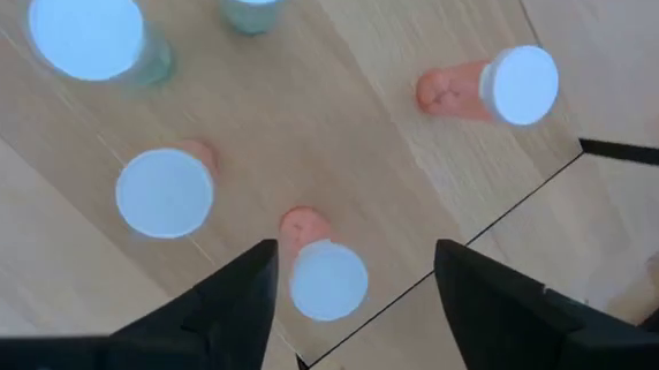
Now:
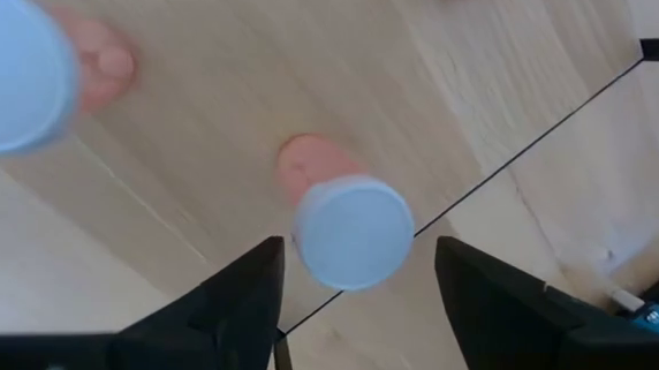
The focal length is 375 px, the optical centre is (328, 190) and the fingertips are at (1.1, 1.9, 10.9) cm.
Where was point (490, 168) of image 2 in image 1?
[471, 232]
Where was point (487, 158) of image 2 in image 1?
[466, 224]
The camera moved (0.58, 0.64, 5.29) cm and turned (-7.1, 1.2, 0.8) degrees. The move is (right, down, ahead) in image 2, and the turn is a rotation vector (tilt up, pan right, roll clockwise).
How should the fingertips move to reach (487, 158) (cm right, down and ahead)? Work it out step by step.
Same point in image 1: (466, 224)
Lens distortion: small
Without the rotation = (466, 224) rotated by (7.1, -1.2, -0.8) degrees = (457, 175)
Disparity in x = 457 - 487 = -30 px
Pixels from centre = 457 - 328 = 129 px
Depth = (focal length * move right - pixels from centre * move ahead) / disparity = (375 * 0.58 - 129 * 5.29) / (-30) = (217.5 - 682.41) / (-30) = -464.91 / (-30) = 15.5 cm
Right of the camera = (x - centre x) * depth / focal length = (487 - 328) * 15.5 / 375 = 6.6 cm
Down from the camera = (y - centre y) * depth / focal length = (158 - 190) * 15.5 / 375 = -1.3 cm
Offset = (right, down, depth) - fingertips = (6.6, -1.3, 15.5) - (1.1, 1.9, 10.9) = (5.5, -3.2, 4.6) cm
Between the fingers? no
